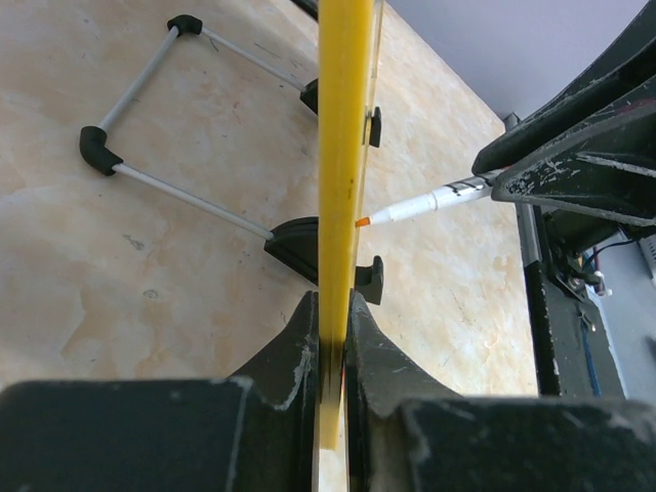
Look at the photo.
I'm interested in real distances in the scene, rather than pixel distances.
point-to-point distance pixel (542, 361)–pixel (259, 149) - 31.4 centimetres
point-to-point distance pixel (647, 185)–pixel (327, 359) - 17.4 centimetres
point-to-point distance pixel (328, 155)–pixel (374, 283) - 18.5 centimetres
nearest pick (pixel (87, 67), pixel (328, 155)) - pixel (328, 155)
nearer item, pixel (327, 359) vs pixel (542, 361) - pixel (327, 359)
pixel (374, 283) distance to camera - 24.6 centimetres
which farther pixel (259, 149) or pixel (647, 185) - pixel (259, 149)
